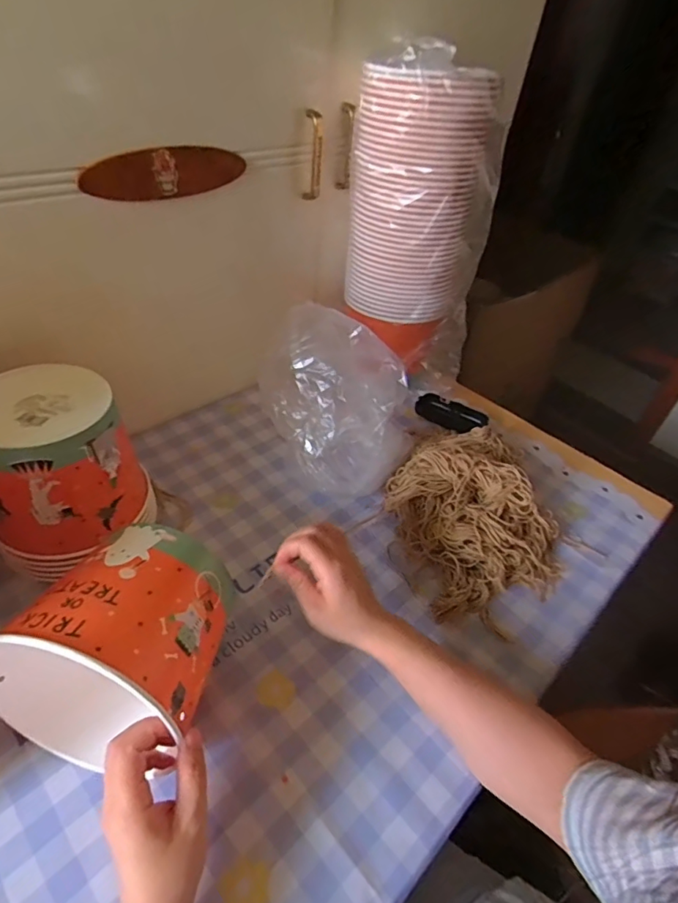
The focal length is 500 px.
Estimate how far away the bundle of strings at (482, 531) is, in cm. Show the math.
Edge pixels: (414, 449), (504, 637)
Physical span: about 25.8 cm
Apparent span = sqrt((504 - 414)^2 + (637 - 449)^2) = 208 px
Distance from the camera = focal length * physical span / apparent span = 500 * 25.8 / 208 = 62.0 cm
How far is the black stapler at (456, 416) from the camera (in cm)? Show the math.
Edge pixels: (417, 398), (487, 426)
Physical span: about 11.8 cm
Apparent span = sqrt((487 - 417)^2 + (426 - 398)^2) = 75 px
Distance from the camera = focal length * physical span / apparent span = 500 * 11.8 / 75 = 78.7 cm
